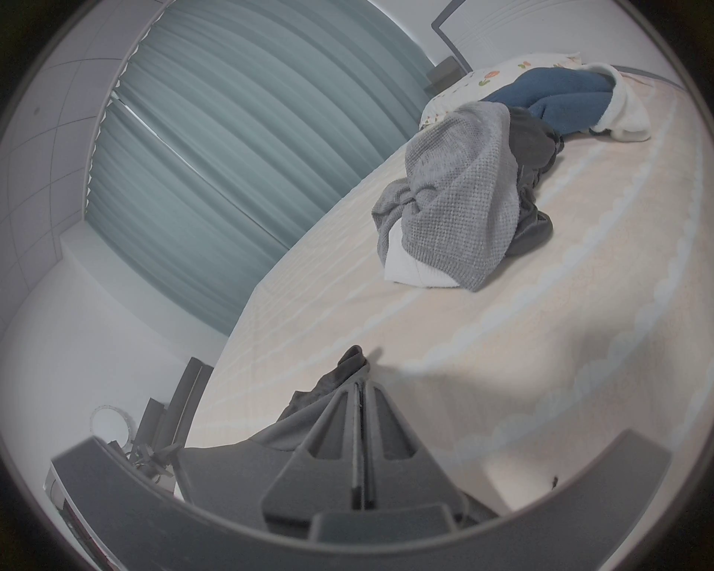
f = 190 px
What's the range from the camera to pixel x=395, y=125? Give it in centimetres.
Approximately 106 centimetres.
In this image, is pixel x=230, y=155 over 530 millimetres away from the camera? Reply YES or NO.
YES
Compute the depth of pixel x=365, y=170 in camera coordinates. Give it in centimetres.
That's 123 centimetres.
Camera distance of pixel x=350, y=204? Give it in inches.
It's about 29 inches away.
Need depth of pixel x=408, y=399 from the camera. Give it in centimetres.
That's 14 centimetres.
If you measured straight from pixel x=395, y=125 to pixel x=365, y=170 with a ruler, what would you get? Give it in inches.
15 inches
